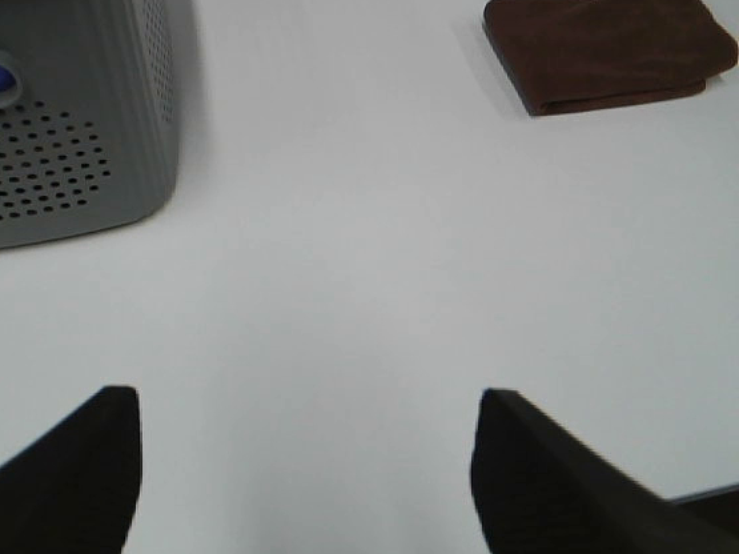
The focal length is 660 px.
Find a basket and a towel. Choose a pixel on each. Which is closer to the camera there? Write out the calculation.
Basket: pixel (21, 120), depth ~ 35.9 cm
Towel: pixel (613, 41), depth ~ 58.2 cm
Depths: 35.9 < 58.2
Closer to the camera: basket
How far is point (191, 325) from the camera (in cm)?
41.5
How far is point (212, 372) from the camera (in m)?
0.395
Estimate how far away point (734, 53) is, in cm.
56.3
